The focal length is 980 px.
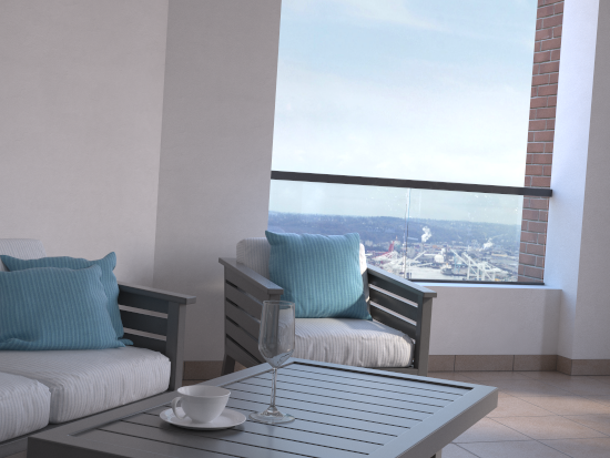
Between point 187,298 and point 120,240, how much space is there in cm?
114

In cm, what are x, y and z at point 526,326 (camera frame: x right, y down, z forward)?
(133, 59, 590)

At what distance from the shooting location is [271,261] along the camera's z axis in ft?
15.3

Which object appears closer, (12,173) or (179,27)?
(12,173)

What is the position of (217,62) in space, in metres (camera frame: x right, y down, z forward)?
(-0.44, -0.84, 4.98)

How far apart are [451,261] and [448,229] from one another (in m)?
0.20

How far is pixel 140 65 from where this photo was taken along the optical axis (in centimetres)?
470

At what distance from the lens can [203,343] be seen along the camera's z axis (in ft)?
16.6

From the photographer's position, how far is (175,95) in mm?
4917

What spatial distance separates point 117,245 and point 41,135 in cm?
75

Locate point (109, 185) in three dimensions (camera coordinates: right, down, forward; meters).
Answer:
(-0.91, -0.20, 4.55)

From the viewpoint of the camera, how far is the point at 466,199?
19.4 ft

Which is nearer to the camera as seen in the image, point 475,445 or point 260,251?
point 475,445

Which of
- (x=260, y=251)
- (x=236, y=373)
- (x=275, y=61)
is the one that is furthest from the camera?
(x=275, y=61)

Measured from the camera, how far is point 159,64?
484 cm

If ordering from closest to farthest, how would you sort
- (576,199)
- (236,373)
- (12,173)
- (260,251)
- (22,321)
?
(236,373) → (22,321) → (12,173) → (260,251) → (576,199)

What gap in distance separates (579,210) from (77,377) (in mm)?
3629

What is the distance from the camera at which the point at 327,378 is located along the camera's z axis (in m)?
2.94

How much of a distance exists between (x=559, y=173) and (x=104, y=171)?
2.92 metres

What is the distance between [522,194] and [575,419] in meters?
1.75

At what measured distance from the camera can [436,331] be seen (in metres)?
5.69

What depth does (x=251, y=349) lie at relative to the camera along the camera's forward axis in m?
4.36
